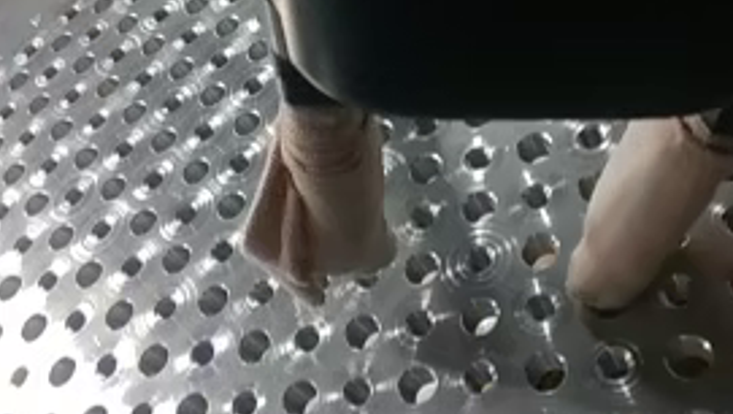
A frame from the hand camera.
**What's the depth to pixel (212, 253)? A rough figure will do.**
0.22 m

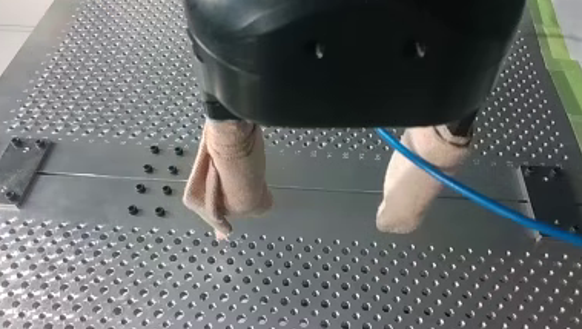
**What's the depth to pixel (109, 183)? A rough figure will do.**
0.55 m

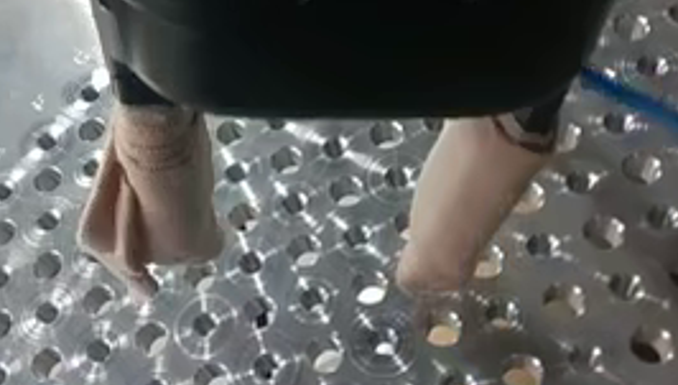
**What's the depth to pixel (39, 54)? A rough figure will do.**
0.25 m

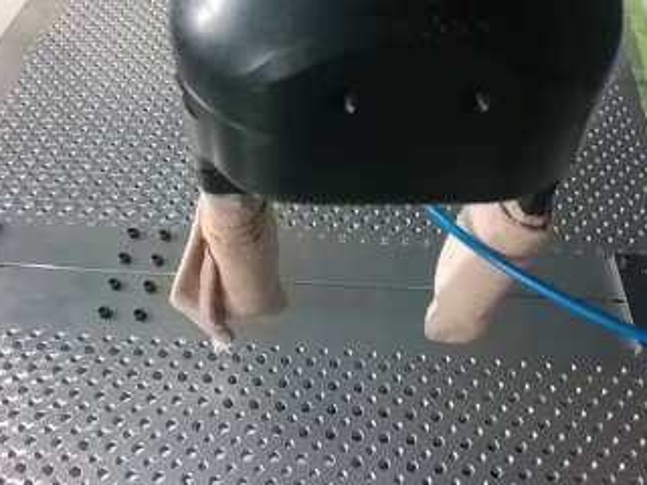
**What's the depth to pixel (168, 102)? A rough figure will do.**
0.71 m

